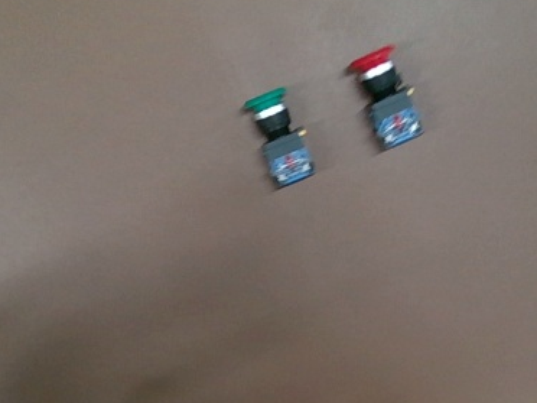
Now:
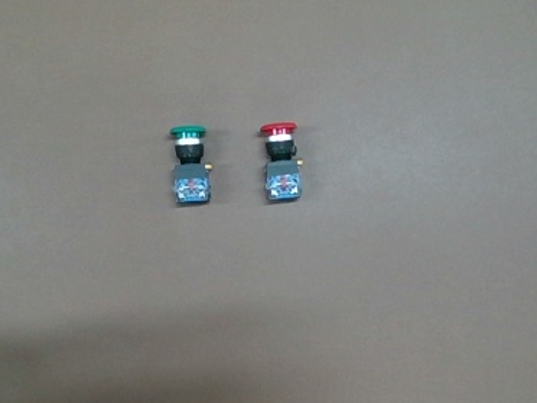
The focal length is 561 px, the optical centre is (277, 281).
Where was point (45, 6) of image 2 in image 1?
[48, 4]
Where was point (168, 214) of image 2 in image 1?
[269, 201]
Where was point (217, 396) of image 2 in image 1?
[383, 380]
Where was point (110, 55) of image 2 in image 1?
[143, 37]
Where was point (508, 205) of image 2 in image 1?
out of view
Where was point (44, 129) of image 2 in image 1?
[98, 151]
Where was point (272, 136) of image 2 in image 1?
[368, 72]
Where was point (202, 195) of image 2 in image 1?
[307, 169]
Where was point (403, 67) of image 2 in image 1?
out of view
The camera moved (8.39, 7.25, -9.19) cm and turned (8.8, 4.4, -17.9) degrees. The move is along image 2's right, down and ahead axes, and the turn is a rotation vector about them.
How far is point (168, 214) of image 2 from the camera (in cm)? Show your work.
In image 1: (269, 201)
Lens distortion: small
With the camera's turn undone = (269, 201) rotated by (-8.8, -4.4, 17.9) degrees = (238, 281)
Disparity in x = 238 - 168 = 70 px
Pixels from centre = 238 - 277 = -39 px
Depth = (focal length × move right - pixels from centre × move ahead) / disparity = (561 × 8.39 - (-39) × (-9.19)) / 70 = (4706.79 - 358.41) / 70 = 4348.38 / 70 = 62.1 cm
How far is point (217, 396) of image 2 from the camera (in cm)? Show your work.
In image 1: (383, 380)
Lens distortion: small
With the camera's turn undone = (383, 380) rotated by (-8.8, -4.4, 17.9) degrees = (293, 492)
Disparity in y = 492 - 396 = 96 px
Pixels from centre = 492 - 281 = 211 px
Depth = (focal length × move down - pixels from centre × move ahead) / disparity = (561 × 7.25 - 211 × (-9.19)) / 96 = (4067.25 - (-1939.09)) / 96 = 6006.34 / 96 = 62.6 cm
